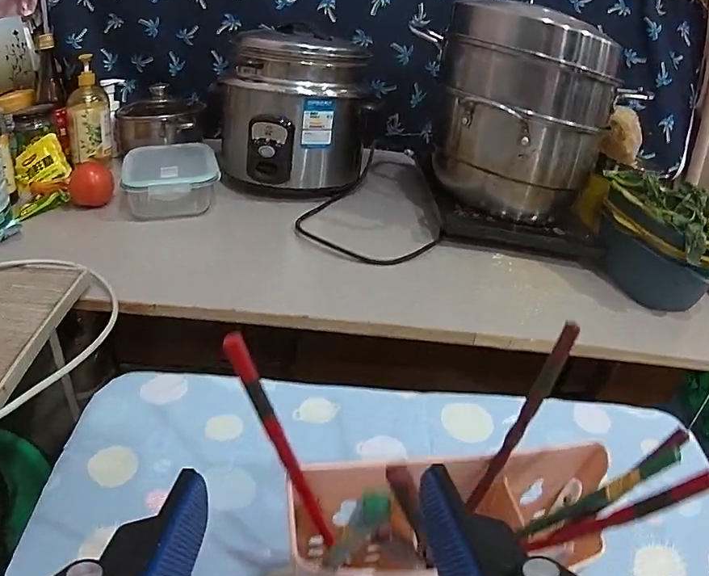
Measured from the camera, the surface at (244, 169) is 75.5 cm away.
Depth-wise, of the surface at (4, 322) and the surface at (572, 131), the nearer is the surface at (4, 322).
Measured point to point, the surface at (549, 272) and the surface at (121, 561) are 72.2 cm apart.
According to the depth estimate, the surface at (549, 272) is 70.7 cm from the camera.
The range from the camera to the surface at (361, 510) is 12.2 cm.
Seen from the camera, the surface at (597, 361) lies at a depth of 75.2 cm.
